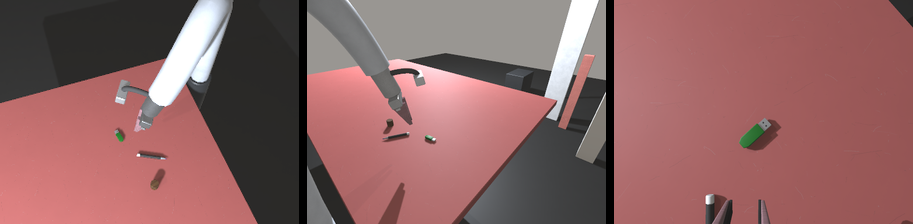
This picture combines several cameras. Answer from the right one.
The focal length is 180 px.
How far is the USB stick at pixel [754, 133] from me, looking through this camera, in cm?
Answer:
It's 21.4 cm away.
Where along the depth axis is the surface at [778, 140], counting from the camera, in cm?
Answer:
That's 22.1 cm.
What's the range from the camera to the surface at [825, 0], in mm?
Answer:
I'd say 254 mm.
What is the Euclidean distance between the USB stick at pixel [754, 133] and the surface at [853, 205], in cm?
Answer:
I'd say 13.9 cm.
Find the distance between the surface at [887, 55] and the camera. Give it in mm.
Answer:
Roughly 234 mm.
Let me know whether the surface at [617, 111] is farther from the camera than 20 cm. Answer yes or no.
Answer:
yes
